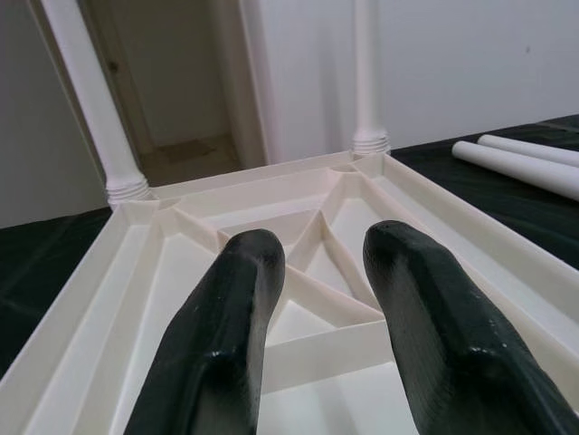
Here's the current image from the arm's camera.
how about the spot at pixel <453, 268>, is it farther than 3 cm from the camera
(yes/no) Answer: yes
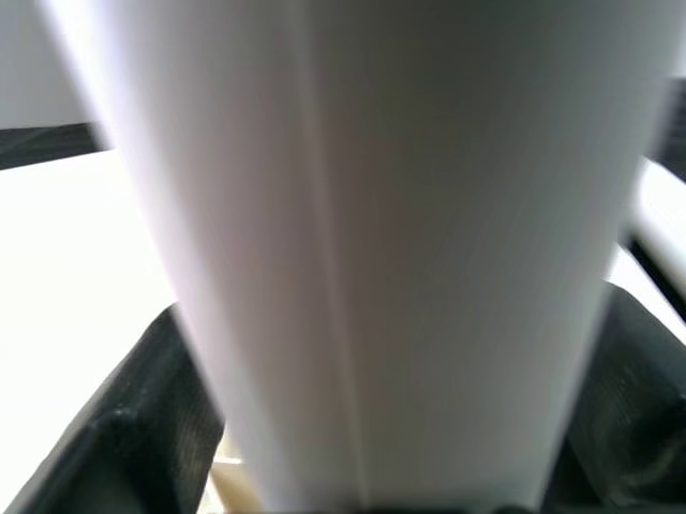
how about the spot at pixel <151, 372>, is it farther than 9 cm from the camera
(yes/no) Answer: no
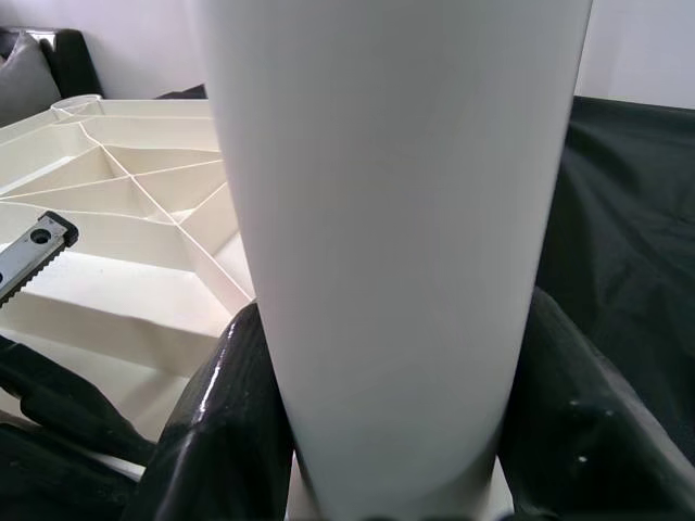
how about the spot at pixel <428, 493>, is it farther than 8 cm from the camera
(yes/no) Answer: no
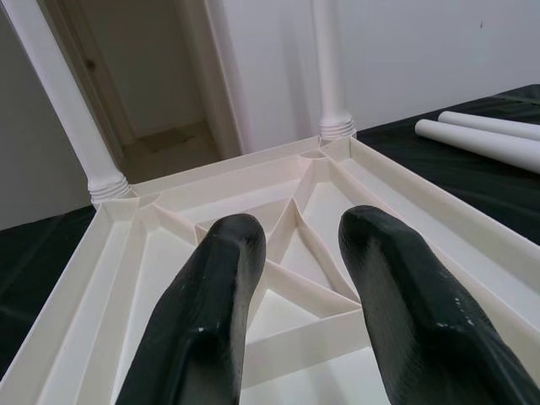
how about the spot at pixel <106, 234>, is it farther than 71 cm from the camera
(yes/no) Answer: no
